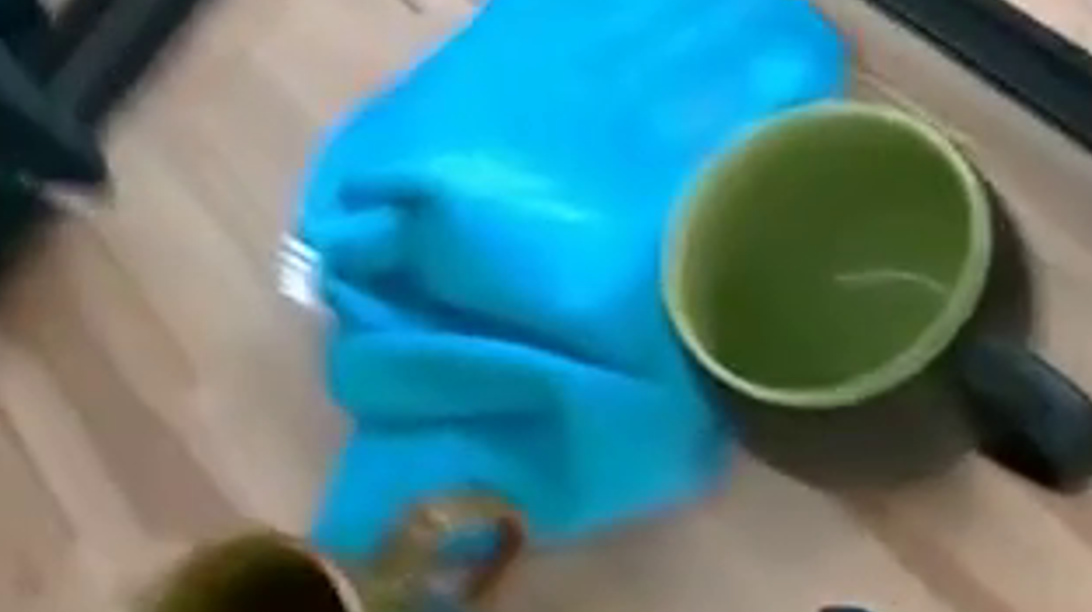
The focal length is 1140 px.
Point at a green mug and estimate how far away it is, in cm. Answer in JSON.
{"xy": [845, 257], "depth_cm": 36.2}
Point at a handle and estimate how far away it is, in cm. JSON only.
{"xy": [1044, 428], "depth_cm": 28.5}
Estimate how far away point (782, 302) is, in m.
0.360
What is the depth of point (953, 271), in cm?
35.8
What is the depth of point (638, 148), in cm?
44.7
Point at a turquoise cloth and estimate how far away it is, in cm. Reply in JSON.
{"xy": [495, 187], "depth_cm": 44.4}
